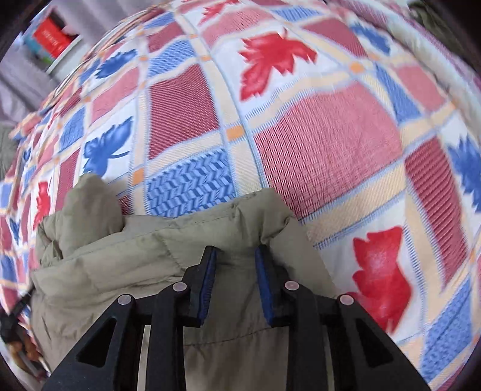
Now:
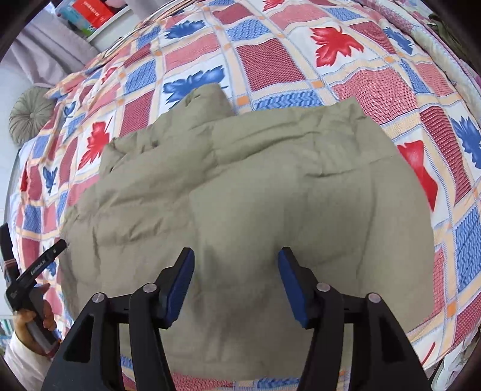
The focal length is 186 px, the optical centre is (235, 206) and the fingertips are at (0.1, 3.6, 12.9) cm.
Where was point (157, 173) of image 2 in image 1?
[64, 294]
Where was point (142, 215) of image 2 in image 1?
[65, 321]
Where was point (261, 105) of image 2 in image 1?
[153, 186]
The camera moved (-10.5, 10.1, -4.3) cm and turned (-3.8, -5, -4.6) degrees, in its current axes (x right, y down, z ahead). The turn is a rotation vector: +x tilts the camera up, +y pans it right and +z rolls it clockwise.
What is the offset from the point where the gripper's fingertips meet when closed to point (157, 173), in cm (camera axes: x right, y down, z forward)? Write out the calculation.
In image 1: (64, 294)
Lens distortion: too large to triangulate
Depth ~ 16.8 cm
Right of the camera ~ -7.6 cm
Down from the camera ~ -3.2 cm
From the fingertips = (right, down, depth) - fingertips = (-7.6, -3.2, 16.8) - (0.1, 3.6, 12.9) = (-7.7, -6.8, 3.9) cm
Between the fingers? no
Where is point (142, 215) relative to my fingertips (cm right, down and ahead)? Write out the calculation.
In image 1: (65, 321)
Lens distortion: too large to triangulate
Depth ~ 17.3 cm
Right of the camera ~ -9.5 cm
Down from the camera ~ 0.9 cm
From the fingertips = (right, down, depth) - fingertips = (-9.5, 0.9, 17.3) - (0.1, 3.6, 12.9) = (-9.6, -2.7, 4.4) cm
Between the fingers? no
